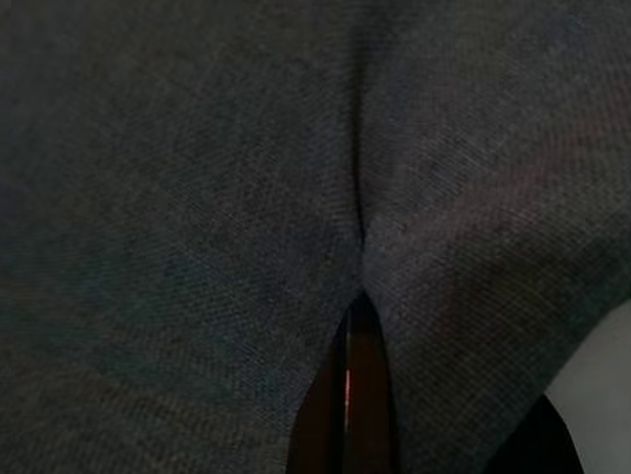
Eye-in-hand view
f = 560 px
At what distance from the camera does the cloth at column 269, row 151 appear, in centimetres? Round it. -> About 11 centimetres
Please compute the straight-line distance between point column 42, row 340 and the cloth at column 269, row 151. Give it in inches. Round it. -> About 2 inches
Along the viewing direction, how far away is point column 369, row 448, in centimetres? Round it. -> About 7 centimetres
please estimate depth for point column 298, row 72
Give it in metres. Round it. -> About 0.11 metres
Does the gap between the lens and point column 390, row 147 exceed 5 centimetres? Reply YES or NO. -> YES
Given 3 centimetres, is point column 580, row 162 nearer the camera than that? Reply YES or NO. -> NO
